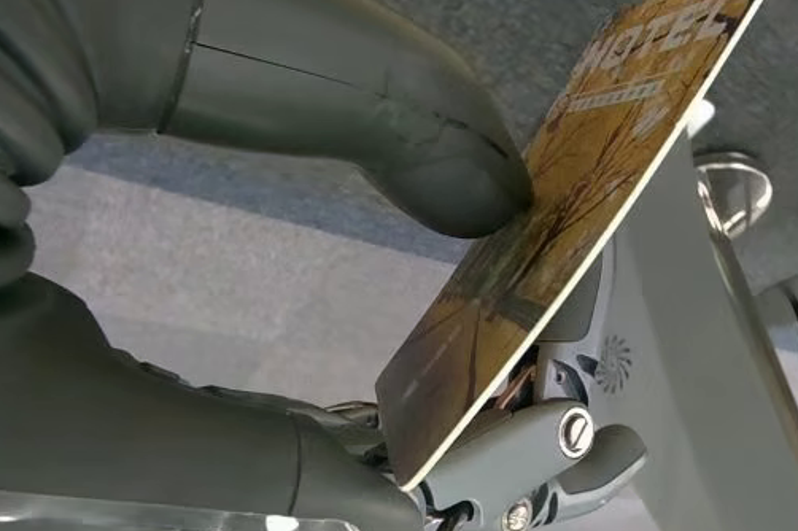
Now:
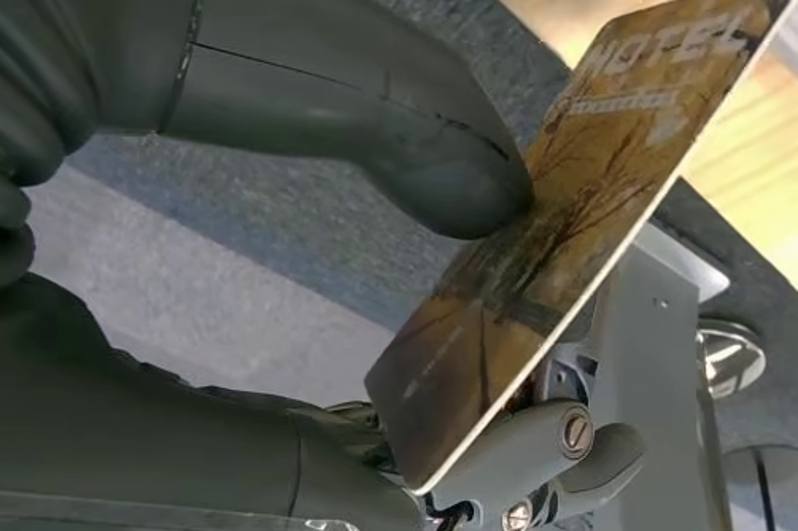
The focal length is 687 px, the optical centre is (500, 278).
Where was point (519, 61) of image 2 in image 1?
out of view
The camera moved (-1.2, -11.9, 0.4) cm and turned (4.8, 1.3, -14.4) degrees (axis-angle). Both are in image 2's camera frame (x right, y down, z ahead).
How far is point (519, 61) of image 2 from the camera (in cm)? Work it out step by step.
Same point in image 1: out of view, so can't triangulate
Depth ≈ 102.9 cm
